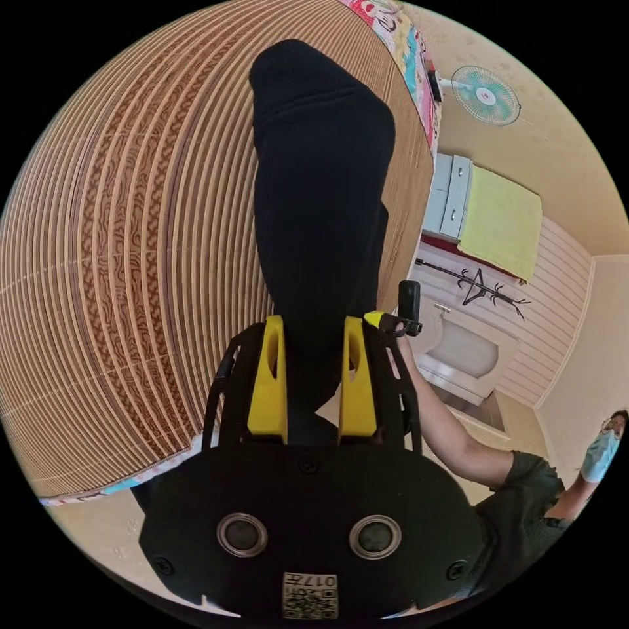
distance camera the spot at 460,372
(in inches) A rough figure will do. 87 inches.
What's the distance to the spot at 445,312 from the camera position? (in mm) 2189 millimeters.
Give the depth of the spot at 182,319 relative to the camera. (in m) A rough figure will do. 0.16 meters.
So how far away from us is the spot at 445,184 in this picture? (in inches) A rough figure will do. 54 inches.
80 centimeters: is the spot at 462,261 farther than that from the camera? Yes.
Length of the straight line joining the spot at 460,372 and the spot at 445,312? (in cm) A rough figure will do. 97 centimeters.
